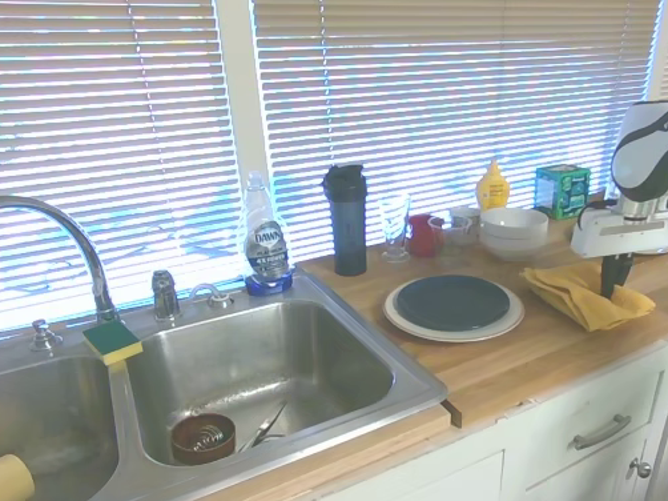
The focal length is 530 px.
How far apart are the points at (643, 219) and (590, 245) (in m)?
0.099
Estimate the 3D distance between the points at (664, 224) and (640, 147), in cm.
26.1
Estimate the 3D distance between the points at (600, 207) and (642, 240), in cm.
11.2
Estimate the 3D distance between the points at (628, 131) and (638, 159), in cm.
13.4
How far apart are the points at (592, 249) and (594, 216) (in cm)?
5.9
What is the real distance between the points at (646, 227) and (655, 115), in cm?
19.9
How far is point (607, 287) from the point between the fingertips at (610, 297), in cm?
2.8
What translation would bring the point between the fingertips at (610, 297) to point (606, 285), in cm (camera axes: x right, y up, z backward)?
-1.3, 2.2, 1.3
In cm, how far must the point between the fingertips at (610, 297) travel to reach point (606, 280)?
4.0
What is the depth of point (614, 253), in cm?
93.3
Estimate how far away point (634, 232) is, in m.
0.918
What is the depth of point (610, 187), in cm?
89.6
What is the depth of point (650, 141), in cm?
72.4
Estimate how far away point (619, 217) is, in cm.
89.4
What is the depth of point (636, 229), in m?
0.921
